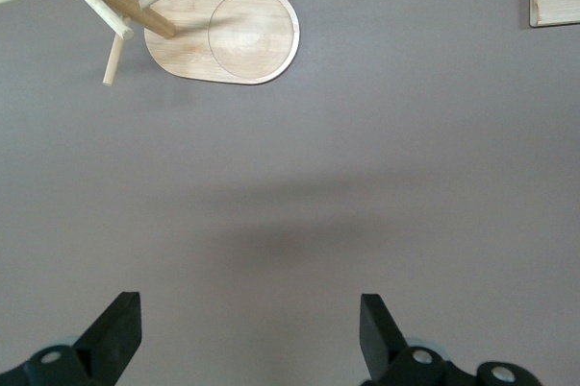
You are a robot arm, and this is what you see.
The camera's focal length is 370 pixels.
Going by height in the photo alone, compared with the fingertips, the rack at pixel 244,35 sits higher.
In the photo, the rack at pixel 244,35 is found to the left of the gripper.
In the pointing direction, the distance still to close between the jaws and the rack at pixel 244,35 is 37.3 centimetres.
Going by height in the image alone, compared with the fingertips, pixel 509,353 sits lower.
